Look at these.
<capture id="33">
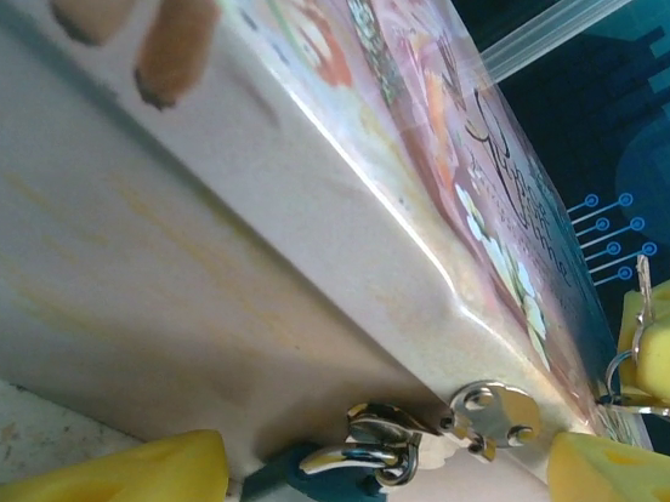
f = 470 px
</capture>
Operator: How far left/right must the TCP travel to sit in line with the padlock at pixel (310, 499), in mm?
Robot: Left: 16 mm
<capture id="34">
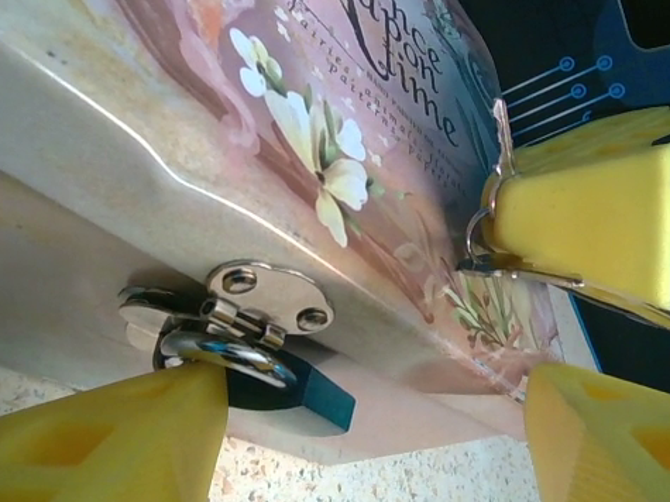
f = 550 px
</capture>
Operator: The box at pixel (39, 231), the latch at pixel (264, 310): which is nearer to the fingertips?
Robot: The latch
